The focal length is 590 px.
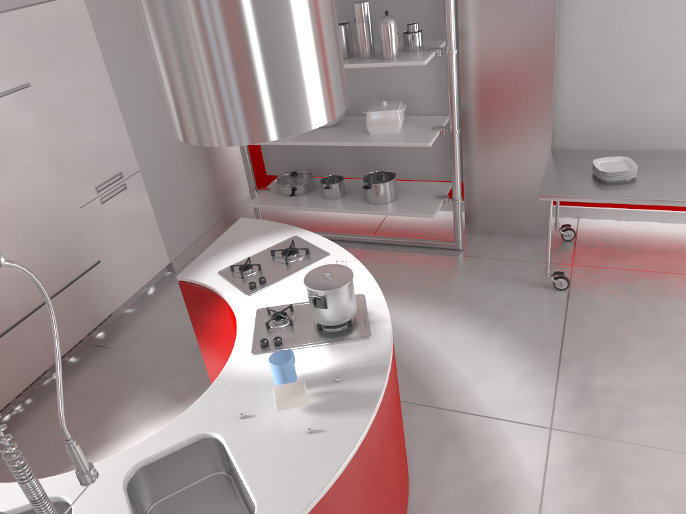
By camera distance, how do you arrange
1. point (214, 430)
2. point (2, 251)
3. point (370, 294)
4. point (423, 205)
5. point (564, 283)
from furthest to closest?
point (423, 205), point (564, 283), point (2, 251), point (370, 294), point (214, 430)

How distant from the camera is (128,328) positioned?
4.06 metres

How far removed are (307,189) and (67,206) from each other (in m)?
1.72

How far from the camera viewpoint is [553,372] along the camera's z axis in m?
3.16

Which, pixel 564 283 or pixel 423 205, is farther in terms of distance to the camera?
pixel 423 205

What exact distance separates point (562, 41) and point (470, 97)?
650 mm

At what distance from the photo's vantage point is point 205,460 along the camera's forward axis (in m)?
1.96

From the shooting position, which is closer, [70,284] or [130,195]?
[70,284]

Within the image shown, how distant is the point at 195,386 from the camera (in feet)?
11.3

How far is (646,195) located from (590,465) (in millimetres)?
1534

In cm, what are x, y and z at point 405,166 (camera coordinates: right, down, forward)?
(48, -69, 454)

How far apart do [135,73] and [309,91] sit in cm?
267

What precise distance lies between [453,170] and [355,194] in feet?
2.59

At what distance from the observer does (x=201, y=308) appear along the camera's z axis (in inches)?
112

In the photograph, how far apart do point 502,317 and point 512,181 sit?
3.64 feet

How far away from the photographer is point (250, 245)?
298 cm

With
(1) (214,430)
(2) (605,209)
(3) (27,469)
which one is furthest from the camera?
(2) (605,209)

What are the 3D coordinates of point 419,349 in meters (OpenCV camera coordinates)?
(0.44, 0.54, 3.47)

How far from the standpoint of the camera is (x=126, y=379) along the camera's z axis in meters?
3.59

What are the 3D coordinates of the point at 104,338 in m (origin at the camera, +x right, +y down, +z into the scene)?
(-1.60, 0.55, 3.99)

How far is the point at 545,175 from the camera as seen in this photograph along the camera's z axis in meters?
3.68

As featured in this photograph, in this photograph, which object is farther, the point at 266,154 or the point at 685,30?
the point at 266,154

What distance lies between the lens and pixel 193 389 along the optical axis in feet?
11.2
